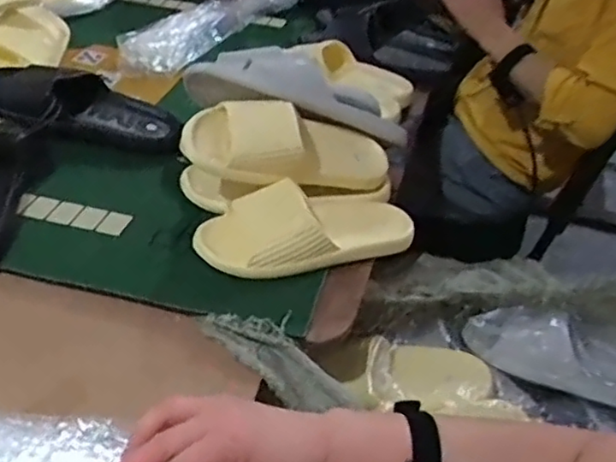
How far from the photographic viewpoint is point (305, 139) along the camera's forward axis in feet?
2.56

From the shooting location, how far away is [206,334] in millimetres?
645

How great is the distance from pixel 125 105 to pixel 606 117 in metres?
0.72

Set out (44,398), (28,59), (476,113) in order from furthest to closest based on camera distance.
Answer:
(476,113)
(28,59)
(44,398)

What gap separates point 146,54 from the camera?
1.10 m

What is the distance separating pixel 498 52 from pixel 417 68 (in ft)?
0.49

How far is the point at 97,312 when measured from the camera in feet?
2.12

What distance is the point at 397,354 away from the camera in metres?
0.81

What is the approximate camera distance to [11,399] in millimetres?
583

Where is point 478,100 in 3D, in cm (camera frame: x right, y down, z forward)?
(32.4, -24.8, 123.2)

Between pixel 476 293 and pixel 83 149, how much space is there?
1.804 ft

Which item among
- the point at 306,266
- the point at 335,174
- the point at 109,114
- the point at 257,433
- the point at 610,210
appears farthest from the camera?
the point at 610,210

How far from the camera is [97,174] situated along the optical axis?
2.737 ft

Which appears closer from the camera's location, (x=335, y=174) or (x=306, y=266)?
(x=306, y=266)

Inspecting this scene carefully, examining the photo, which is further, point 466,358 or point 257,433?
point 466,358

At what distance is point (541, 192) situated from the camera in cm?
121.2

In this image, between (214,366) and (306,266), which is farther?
(306,266)

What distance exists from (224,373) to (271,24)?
90.9 cm

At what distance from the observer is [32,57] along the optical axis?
1.02 metres

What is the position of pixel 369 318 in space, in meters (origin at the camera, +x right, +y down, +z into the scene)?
(0.076, 0.109, 0.804)

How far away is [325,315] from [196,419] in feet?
0.78

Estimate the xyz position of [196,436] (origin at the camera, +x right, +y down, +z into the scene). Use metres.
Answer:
(-0.076, 0.140, 0.441)

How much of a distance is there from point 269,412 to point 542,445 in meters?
0.21
